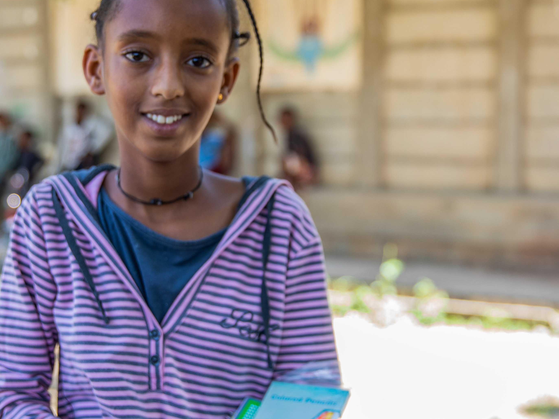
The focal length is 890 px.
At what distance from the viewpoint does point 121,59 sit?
57.6 inches

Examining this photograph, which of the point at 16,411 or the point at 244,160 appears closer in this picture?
the point at 16,411

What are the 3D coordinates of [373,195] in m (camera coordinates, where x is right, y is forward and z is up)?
(1.03, 9.89, 0.15)

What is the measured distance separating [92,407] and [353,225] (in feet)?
28.3

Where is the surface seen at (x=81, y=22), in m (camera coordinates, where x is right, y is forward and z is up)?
(-2.48, 11.03, 2.35)

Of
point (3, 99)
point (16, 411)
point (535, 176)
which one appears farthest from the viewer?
point (3, 99)

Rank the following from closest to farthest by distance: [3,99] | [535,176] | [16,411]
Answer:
1. [16,411]
2. [535,176]
3. [3,99]

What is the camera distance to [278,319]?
153 centimetres

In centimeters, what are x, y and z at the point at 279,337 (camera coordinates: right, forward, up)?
(0, 154, -22)

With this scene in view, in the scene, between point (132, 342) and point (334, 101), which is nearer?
point (132, 342)

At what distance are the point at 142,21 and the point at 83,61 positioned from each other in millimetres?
240

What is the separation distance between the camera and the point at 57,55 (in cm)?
1126

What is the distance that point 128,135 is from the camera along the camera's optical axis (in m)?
1.51

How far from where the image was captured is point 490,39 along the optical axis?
9.37m

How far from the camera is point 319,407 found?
4.68 feet

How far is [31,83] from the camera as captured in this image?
1142cm

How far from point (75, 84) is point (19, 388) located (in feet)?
33.4

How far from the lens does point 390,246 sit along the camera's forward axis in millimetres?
9807

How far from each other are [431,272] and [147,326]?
7727mm

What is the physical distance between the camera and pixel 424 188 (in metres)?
9.83

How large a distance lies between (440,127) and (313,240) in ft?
27.3

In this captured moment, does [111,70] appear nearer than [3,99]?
Yes

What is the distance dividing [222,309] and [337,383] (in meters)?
0.25
